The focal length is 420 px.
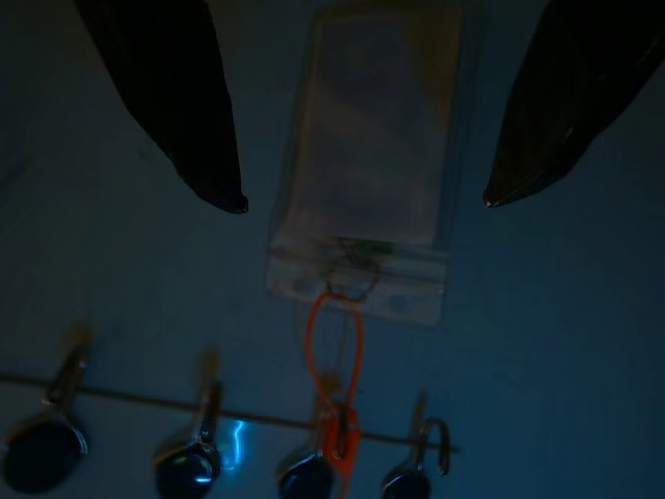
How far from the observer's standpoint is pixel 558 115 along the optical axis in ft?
0.243

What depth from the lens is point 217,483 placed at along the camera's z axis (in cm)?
14.6

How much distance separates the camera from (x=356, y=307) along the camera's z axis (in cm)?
14.3

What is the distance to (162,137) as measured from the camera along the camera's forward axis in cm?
7.7

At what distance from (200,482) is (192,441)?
14 millimetres

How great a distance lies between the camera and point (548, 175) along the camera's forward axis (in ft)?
0.271

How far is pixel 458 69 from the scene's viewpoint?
134 mm

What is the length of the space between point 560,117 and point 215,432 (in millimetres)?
141

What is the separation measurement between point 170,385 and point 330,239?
0.251 ft

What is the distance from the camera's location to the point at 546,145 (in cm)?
7.8

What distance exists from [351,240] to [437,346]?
0.150 feet

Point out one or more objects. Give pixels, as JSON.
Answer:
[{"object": "pouch", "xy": [366, 166]}]

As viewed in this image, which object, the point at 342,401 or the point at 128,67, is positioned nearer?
the point at 128,67

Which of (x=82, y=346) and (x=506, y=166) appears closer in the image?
(x=506, y=166)

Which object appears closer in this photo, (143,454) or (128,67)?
(128,67)

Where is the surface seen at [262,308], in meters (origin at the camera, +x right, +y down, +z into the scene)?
(-0.024, 0.022, 0.146)

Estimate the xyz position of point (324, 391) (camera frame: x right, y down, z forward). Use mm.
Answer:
(-3, 50, 143)

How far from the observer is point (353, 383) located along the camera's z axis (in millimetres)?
143
